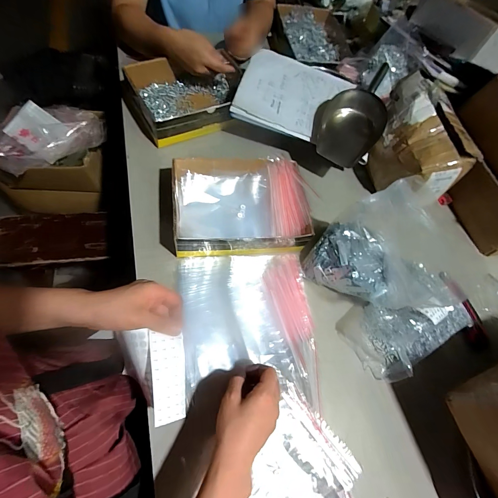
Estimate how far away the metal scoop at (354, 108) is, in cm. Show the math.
Endpoints: (387, 63), (319, 155)
Real span ≈ 25.6 cm
Span in pixels = √((387 - 319)² + (155 - 63)²) = 114 px
Focal length ≈ 290 px
Depth = focal length · real span / span in pixels = 290 · 25.6 / 114 = 65.1 cm
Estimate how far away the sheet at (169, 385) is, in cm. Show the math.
Endpoints: (165, 334), (170, 423)
Real span ≈ 11.9 cm
Span in pixels = √((170 - 165)² + (423 - 334)²) = 89 px
Depth = focal length · real span / span in pixels = 290 · 11.9 / 89 = 38.8 cm
